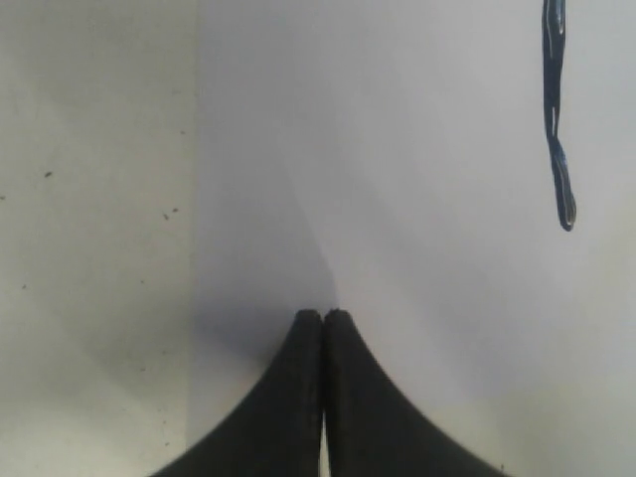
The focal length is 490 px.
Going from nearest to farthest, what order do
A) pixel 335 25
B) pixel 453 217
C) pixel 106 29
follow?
1. pixel 106 29
2. pixel 335 25
3. pixel 453 217

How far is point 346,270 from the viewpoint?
0.430ft

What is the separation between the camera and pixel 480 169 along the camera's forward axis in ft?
0.479

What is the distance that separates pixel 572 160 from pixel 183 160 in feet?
0.407

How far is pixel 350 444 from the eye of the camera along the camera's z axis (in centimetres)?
6.7

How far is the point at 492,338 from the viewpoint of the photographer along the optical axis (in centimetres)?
15.6

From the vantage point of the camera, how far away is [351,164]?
0.420 ft

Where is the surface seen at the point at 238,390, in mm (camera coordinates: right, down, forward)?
(-19, 43, 122)

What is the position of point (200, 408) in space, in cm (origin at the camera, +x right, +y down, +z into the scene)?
(-2.8, 4.6, 11.9)

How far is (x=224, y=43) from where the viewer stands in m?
0.111

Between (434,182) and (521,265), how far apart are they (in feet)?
0.145

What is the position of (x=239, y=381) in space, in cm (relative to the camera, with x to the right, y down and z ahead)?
(-1.9, 4.1, 12.2)

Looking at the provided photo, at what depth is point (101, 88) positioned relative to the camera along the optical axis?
4.00 inches

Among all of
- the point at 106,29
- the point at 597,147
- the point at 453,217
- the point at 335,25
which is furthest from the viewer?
the point at 597,147

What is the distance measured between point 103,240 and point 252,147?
3.9 centimetres

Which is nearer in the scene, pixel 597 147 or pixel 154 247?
pixel 154 247

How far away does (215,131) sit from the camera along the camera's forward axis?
0.112 metres

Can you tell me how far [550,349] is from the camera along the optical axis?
167 mm

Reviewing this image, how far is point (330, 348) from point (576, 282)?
0.366 ft

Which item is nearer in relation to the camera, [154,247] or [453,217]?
[154,247]

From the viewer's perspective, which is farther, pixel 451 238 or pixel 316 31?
pixel 451 238
